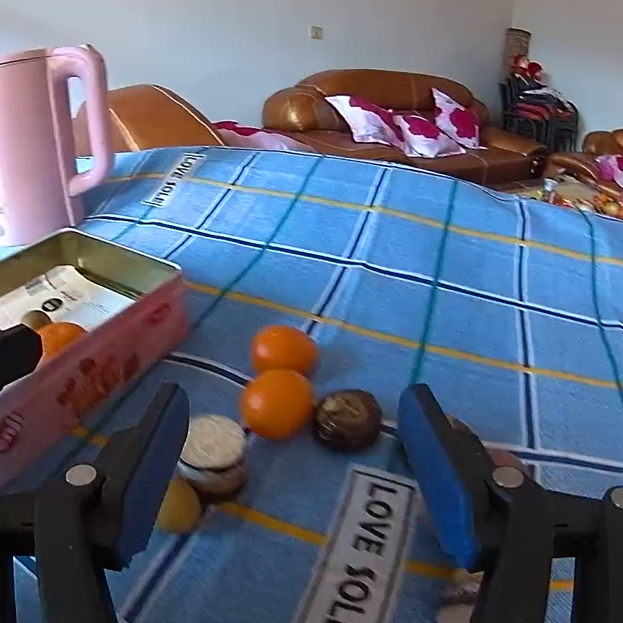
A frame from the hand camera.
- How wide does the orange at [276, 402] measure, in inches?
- The span of the orange at [276, 402] from edge to edge is 1.5 inches.
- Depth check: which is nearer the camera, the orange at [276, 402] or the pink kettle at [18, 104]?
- Comparing the orange at [276, 402] with the pink kettle at [18, 104], the nearer to the camera is the orange.
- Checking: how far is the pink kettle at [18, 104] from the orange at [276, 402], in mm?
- The vector from the pink kettle at [18, 104] to the orange at [276, 402] has a length of 393 millimetres.
